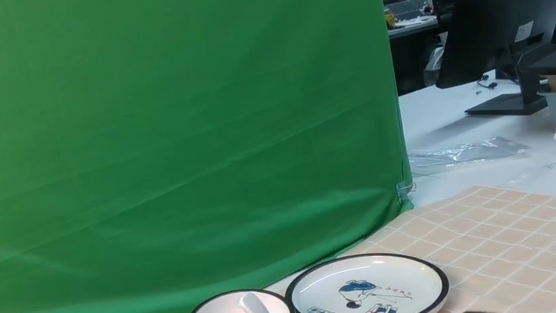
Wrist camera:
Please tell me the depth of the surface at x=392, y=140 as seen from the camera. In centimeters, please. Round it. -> 95 cm
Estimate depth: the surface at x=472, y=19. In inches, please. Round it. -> 53 in
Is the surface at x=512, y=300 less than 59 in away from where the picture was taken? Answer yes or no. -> yes
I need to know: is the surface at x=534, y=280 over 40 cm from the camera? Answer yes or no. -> yes
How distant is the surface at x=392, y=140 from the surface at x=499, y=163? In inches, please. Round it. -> 13 in
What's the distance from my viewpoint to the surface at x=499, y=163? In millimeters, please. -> 1163 mm
